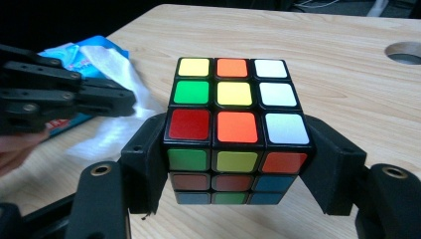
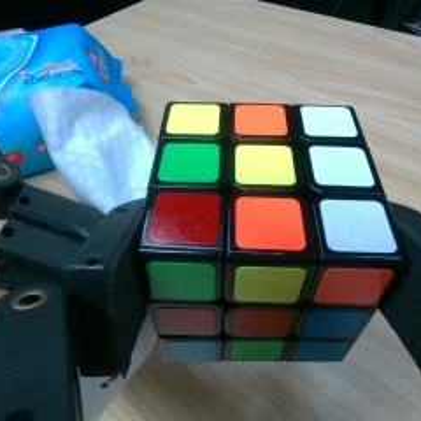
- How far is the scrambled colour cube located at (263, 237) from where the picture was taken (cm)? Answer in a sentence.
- The depth is 7.0 centimeters.
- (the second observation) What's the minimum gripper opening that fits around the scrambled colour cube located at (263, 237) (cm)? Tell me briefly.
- Best guess: 4.8 centimeters.
